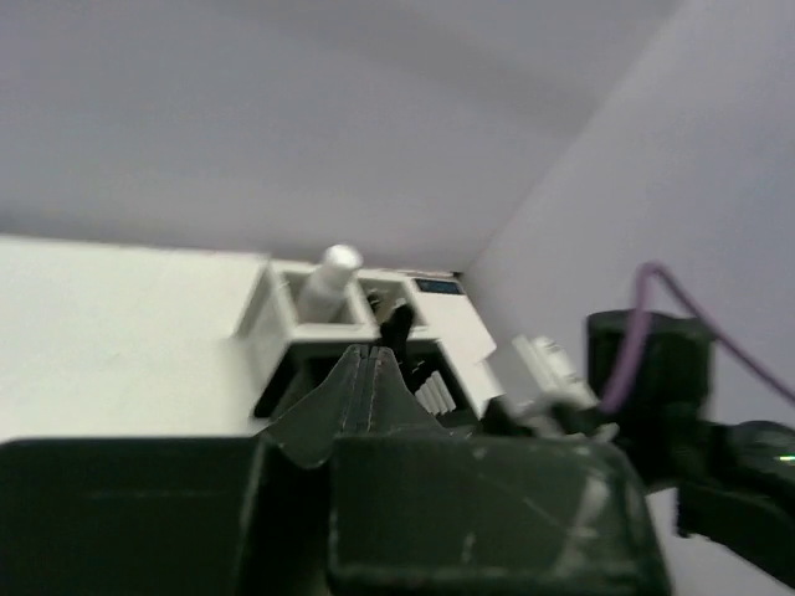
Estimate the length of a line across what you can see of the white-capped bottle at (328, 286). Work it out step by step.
True size ≈ 4.3 cm
Edges: (308, 276), (345, 295)
Apparent size = √((345 − 308)² + (295 − 276)²) = 42 px
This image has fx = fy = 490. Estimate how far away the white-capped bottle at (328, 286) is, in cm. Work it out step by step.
Distance from the camera = focal length × true size / apparent size = 490 × 4.3 / 42 = 50.2 cm
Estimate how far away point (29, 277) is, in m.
0.520
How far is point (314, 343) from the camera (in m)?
0.473
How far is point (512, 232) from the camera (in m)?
0.876
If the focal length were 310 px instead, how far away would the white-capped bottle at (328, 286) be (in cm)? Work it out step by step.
Distance from the camera = focal length × true size / apparent size = 310 × 4.3 / 42 = 31.7 cm
